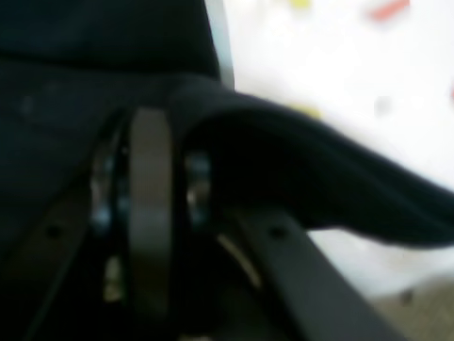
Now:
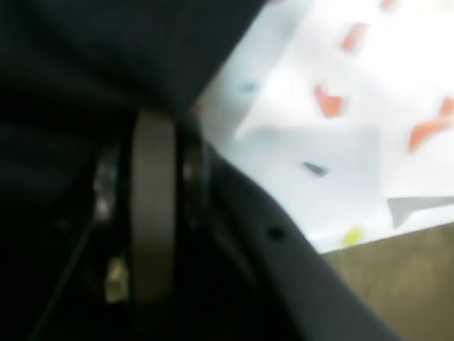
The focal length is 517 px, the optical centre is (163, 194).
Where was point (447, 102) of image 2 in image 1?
out of view
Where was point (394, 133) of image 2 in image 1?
out of view
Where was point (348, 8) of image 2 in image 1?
out of view
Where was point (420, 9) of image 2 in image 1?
out of view
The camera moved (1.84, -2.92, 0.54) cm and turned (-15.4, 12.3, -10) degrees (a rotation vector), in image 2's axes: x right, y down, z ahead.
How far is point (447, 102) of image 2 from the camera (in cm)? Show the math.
Match in image 1: out of view, so can't triangulate
Estimated depth ≈ 15.2 cm
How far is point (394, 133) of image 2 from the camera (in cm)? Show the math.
Match in image 1: out of view, so can't triangulate
Estimated depth ≈ 15.5 cm
